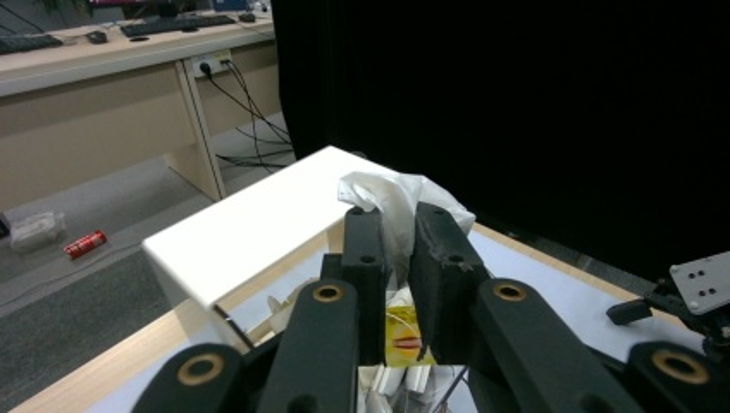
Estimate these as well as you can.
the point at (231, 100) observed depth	5.4 feet.
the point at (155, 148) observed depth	4.9 feet.
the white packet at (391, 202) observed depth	0.4 feet.
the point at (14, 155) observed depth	3.9 feet.
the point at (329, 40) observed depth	4.1 feet.
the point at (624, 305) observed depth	1.4 feet.
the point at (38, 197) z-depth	4.2 feet.
